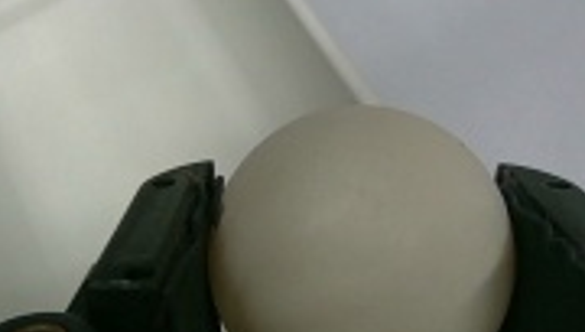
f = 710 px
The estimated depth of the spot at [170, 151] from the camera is 0.241m.
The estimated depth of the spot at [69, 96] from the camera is 0.251m.
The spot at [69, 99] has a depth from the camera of 0.250m.
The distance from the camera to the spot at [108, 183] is 0.238m.
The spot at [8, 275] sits 0.223m from the camera.
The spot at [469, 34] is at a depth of 0.249m.
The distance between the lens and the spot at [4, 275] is 0.223m.
